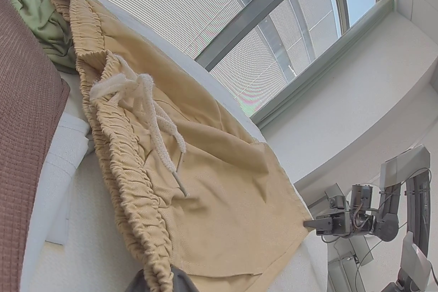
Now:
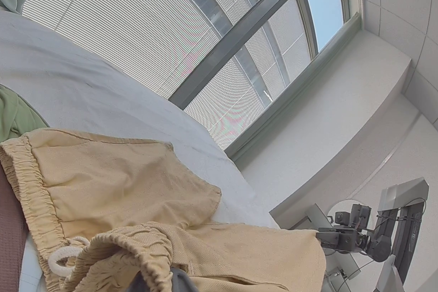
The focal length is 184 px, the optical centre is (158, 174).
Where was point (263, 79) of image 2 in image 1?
[287, 53]
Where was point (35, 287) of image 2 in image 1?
[68, 179]
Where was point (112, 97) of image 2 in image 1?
hidden
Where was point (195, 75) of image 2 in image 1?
[218, 43]
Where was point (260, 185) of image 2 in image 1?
[278, 162]
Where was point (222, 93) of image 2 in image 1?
[245, 64]
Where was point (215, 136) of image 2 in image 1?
[235, 109]
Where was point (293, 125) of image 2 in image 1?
[315, 102]
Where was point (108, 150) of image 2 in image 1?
hidden
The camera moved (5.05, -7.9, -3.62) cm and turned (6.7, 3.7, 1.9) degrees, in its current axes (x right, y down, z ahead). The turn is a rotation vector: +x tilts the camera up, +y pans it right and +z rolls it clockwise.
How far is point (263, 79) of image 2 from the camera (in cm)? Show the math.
In image 1: (287, 53)
Lens distortion: too large to triangulate
Depth ≈ 161.0 cm
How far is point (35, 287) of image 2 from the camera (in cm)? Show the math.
In image 1: (68, 179)
Lens distortion: too large to triangulate
Depth ≈ 12.0 cm
